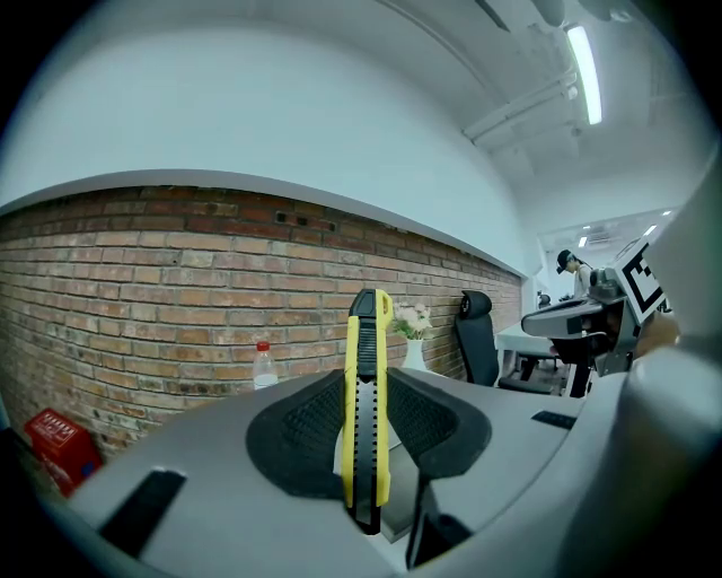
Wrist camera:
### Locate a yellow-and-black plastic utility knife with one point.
(367, 429)

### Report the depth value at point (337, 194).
49.7cm.

